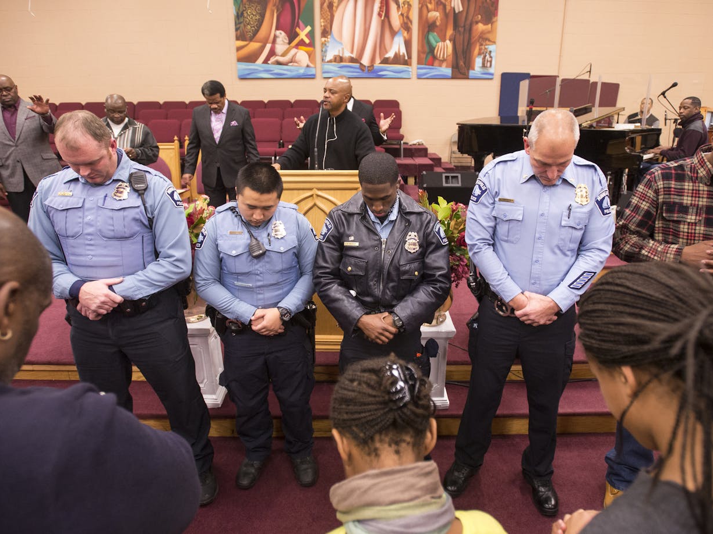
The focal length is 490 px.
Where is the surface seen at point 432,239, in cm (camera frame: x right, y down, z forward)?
(35, -12, 222)

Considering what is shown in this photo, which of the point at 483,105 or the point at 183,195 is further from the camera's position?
the point at 483,105

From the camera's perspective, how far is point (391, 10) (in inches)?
360

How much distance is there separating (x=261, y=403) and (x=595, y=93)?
985 cm

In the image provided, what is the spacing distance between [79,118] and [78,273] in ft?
2.15

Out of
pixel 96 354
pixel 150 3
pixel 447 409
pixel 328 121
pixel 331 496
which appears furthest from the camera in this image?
pixel 150 3

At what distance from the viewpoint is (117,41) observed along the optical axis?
9.54 meters

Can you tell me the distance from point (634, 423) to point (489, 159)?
31.2 feet

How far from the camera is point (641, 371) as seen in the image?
2.80ft

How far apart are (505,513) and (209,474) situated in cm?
144

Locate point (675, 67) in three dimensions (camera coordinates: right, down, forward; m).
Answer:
(6.44, -4.03, 9.70)

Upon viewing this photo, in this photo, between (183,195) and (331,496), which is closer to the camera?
(331,496)

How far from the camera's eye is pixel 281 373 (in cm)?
236

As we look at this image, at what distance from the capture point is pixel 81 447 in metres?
0.77

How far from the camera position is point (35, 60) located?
9.62 meters

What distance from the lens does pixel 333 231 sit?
7.33ft

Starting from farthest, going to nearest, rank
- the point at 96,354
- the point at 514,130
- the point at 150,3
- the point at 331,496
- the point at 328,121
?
the point at 150,3
the point at 514,130
the point at 328,121
the point at 96,354
the point at 331,496

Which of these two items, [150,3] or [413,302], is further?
[150,3]

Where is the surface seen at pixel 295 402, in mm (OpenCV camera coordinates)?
(-297, 666, 2394)

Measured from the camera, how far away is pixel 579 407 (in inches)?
110

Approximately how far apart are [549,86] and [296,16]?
16.8ft

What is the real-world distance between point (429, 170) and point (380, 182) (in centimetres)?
600

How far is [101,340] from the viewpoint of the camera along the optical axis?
2.14 metres
